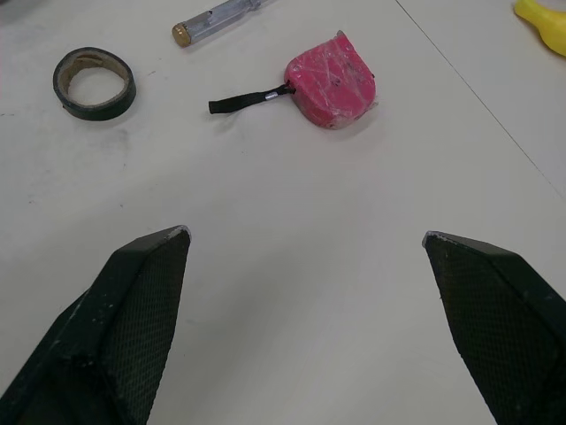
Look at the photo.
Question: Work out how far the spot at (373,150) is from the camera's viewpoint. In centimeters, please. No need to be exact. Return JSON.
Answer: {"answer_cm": 25}

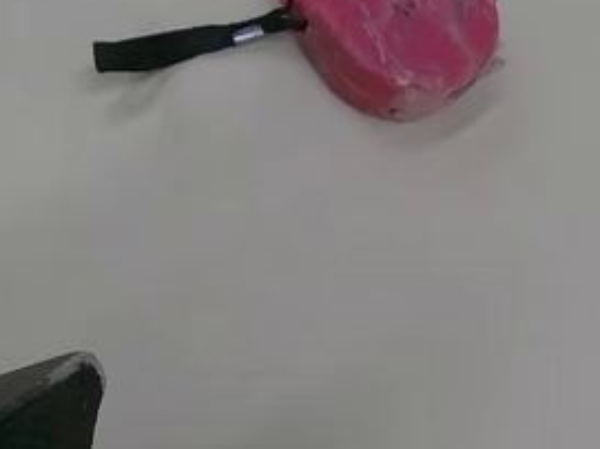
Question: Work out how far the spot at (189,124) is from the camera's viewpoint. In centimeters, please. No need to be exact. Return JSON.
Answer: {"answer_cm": 24}

